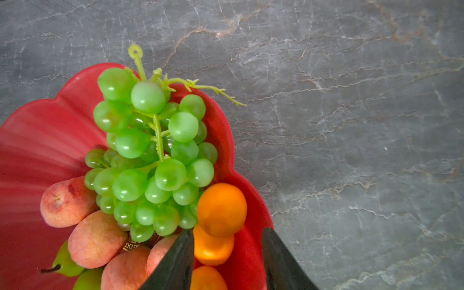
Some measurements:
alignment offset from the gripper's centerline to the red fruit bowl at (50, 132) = left by 16.5 cm / up by 3.0 cm
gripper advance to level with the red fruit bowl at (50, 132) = 7.5 cm
